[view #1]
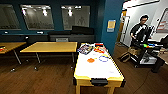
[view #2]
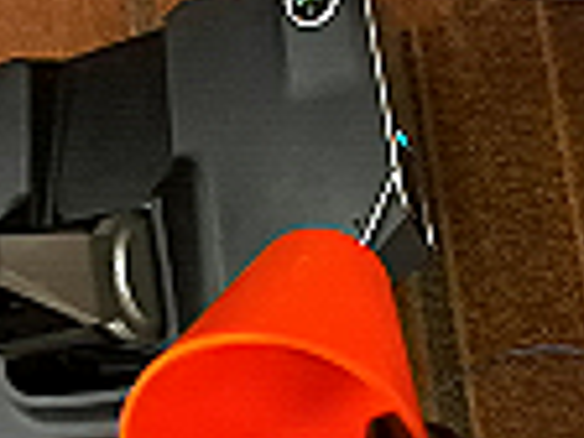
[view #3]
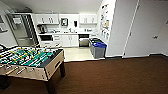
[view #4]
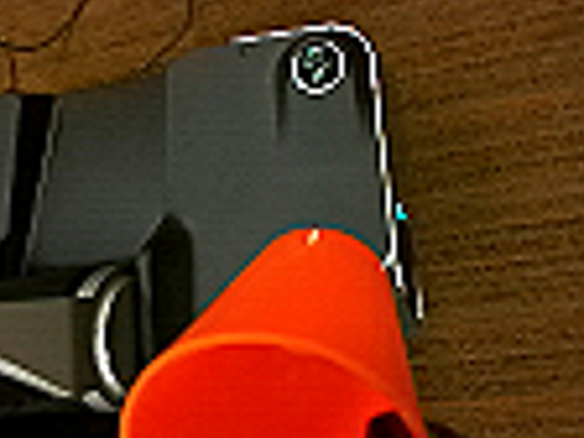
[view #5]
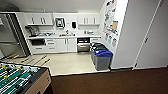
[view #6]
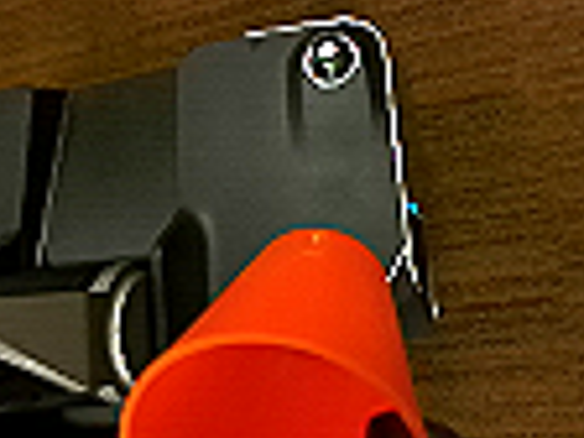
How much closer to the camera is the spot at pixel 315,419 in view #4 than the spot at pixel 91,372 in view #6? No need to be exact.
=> 8 in
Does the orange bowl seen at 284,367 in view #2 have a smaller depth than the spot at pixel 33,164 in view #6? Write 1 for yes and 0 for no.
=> 1
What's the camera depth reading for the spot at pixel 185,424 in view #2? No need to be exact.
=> Around 6 in
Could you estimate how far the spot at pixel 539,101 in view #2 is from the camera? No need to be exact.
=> Around 26 in
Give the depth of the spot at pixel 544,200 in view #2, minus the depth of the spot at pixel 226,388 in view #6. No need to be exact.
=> 19 in
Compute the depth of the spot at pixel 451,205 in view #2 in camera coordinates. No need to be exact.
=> Around 27 in
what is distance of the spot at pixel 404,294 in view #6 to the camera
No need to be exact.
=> Around 17 in
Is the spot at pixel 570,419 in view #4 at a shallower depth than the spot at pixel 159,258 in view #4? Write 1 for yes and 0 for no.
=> 0
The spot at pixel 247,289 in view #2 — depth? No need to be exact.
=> Around 6 in
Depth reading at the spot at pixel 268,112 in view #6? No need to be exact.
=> Around 19 in
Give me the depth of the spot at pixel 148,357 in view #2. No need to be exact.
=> Around 19 in
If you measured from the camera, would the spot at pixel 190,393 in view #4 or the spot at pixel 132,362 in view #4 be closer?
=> The spot at pixel 190,393 in view #4
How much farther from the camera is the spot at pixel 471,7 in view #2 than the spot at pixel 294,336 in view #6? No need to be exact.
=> 22 in
